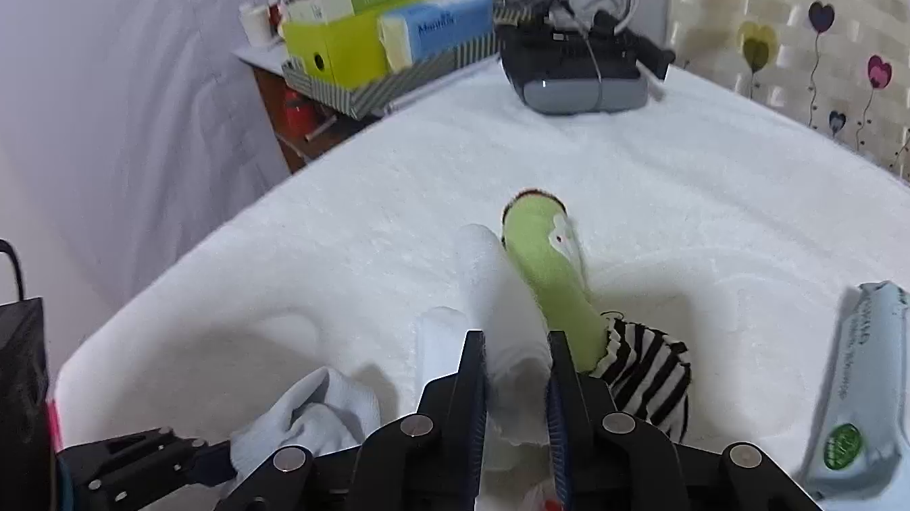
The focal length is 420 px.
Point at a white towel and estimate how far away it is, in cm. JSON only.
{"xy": [500, 304], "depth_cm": 12.2}
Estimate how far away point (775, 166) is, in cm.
32.3
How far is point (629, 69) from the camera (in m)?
0.369
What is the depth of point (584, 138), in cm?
35.6
